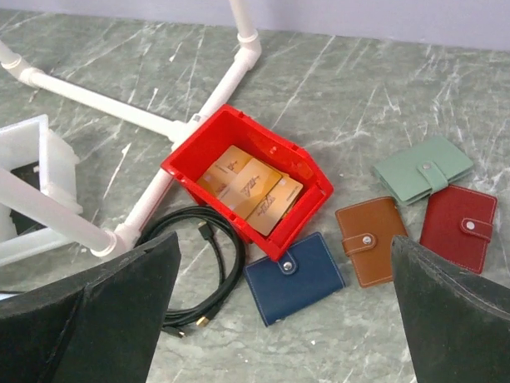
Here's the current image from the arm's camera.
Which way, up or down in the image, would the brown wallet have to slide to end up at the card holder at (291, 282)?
down
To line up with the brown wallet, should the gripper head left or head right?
right
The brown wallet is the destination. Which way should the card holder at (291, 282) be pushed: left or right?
right
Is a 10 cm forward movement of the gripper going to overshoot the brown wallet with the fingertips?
no
